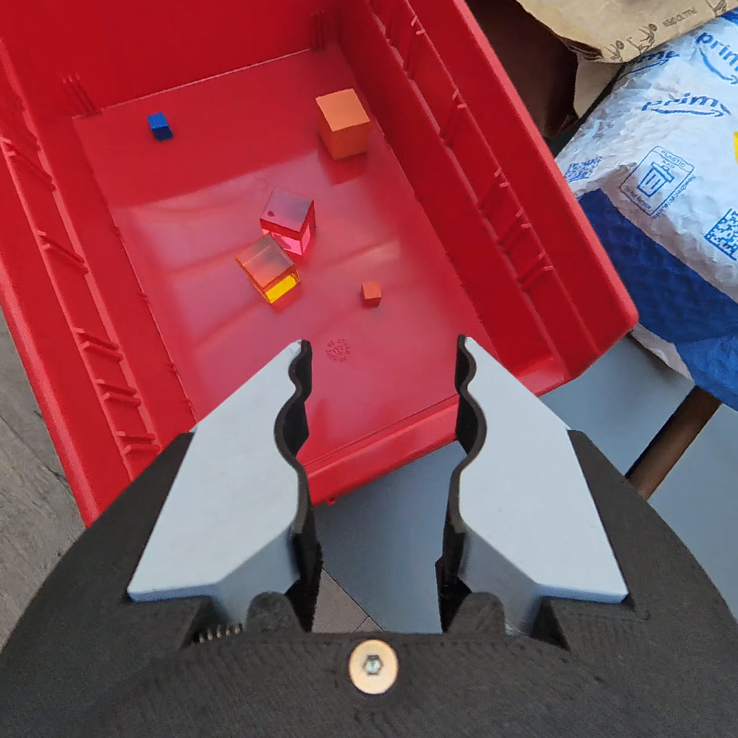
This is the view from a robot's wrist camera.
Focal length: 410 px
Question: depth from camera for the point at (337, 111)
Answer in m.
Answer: approx. 0.258 m

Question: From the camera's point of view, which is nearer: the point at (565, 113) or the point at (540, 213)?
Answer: the point at (540, 213)

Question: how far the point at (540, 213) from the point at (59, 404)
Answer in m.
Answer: approx. 0.206 m

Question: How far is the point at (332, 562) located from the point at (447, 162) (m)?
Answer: approx. 0.235 m

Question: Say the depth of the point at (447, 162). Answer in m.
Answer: approx. 0.234 m

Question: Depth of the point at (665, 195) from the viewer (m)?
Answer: approx. 0.200 m

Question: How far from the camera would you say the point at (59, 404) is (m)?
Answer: approx. 0.144 m

